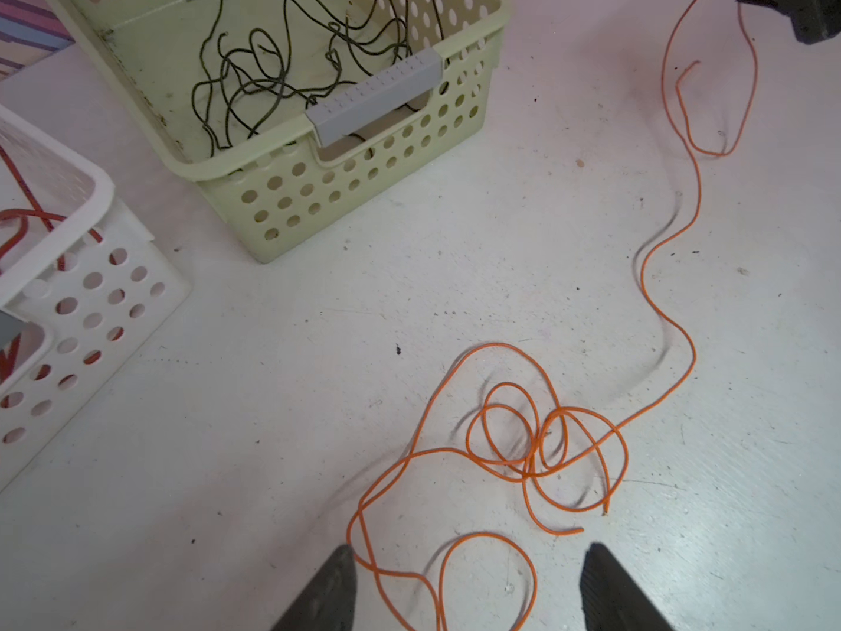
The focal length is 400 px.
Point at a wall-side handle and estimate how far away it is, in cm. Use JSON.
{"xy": [350, 110], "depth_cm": 19.9}
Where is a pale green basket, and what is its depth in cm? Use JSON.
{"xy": [279, 186], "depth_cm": 21.7}
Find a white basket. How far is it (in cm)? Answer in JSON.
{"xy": [35, 285], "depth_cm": 16.3}
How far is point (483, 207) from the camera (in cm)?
28.4
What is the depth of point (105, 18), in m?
0.32
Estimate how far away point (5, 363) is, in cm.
17.8
